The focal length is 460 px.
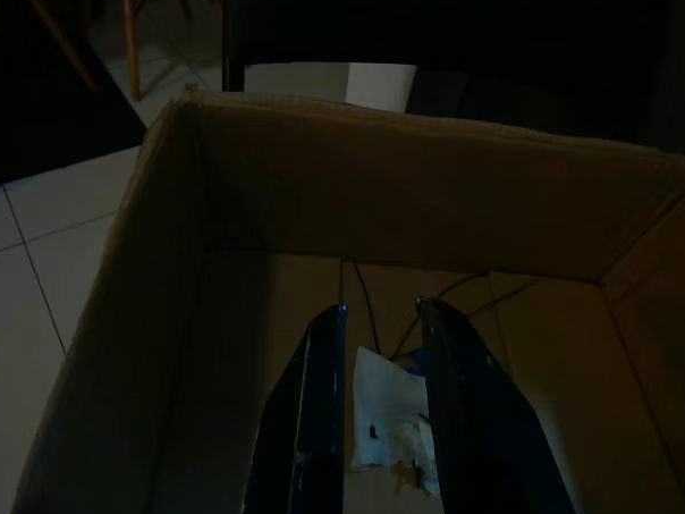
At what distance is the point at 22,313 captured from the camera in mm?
879

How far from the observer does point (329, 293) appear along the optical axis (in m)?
0.435

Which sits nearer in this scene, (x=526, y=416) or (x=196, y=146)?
(x=526, y=416)

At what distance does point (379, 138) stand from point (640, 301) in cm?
29.2

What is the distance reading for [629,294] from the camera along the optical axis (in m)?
0.440

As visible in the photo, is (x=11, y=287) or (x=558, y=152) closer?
(x=558, y=152)

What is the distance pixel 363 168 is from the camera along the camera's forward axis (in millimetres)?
366

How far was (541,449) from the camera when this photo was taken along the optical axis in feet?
0.221

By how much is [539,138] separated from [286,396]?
1.120 ft

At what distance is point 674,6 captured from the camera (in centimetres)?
42.2

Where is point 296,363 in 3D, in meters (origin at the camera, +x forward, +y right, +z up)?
(0.081, -0.008, -0.018)

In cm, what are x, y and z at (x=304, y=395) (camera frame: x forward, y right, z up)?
(7.3, -0.6, -2.2)

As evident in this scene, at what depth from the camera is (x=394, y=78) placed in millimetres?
652

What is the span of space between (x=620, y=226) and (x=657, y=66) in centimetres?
17.3

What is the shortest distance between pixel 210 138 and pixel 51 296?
74.9 cm

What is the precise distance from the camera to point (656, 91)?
0.469 m

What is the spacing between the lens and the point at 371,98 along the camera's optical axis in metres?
0.712

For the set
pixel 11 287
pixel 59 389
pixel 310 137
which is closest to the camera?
pixel 59 389

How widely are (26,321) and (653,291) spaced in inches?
38.78

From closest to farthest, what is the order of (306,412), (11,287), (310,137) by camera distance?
(306,412) → (310,137) → (11,287)

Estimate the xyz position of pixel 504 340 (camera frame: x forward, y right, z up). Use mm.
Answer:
(432, 151, -78)

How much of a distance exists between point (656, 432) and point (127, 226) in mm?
443

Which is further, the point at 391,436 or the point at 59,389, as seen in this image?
the point at 391,436
